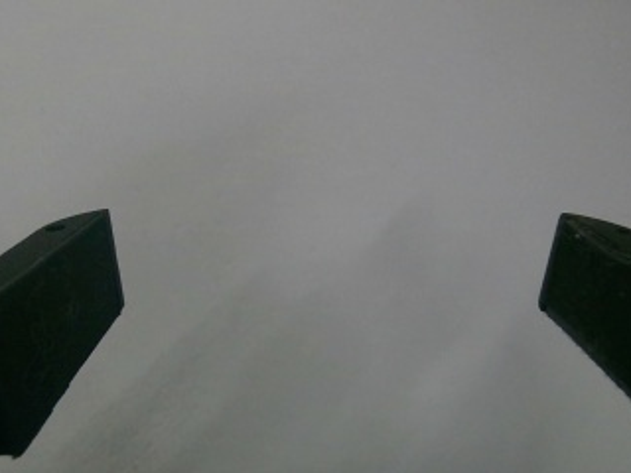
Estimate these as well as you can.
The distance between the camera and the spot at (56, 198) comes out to 151 mm.
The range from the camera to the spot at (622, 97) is 202 mm.
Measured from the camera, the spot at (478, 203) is 170 mm away.
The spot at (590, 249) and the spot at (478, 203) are 94 mm apart.
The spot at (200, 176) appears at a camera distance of 161 mm.
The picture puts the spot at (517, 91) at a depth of 197 mm.
